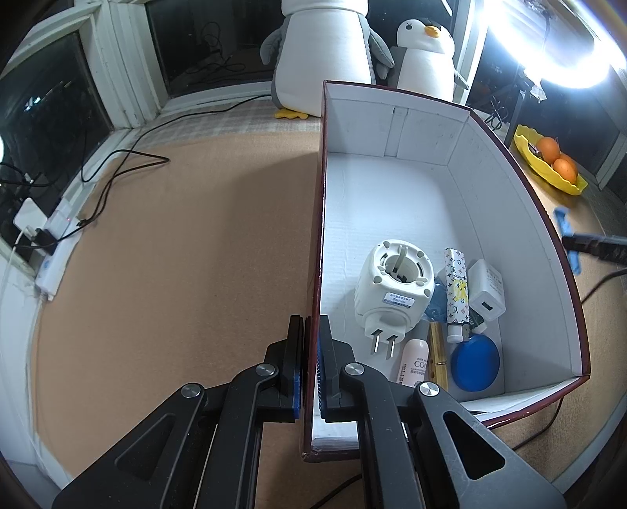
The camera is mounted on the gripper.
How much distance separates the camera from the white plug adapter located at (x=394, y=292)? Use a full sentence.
The white plug adapter located at (x=394, y=292) is at a depth of 145 mm.
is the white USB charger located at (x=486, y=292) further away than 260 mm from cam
no
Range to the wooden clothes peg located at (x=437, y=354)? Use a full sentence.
Relative to the camera, the wooden clothes peg located at (x=437, y=354) sits at a depth of 160 mm.
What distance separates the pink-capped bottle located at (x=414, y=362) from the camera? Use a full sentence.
Seen from the camera, the pink-capped bottle located at (x=414, y=362) lies at a depth of 155 mm.
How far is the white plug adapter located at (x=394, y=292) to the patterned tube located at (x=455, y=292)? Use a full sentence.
The straight-line distance between the white plug adapter located at (x=394, y=292) and the patterned tube located at (x=455, y=292) is 71 mm.
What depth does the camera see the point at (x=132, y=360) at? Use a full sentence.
The point at (x=132, y=360) lies at roughly 167 mm from the camera.
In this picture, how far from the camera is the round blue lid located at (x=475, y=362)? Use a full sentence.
Seen from the camera, the round blue lid located at (x=475, y=362) lies at a depth of 152 mm.
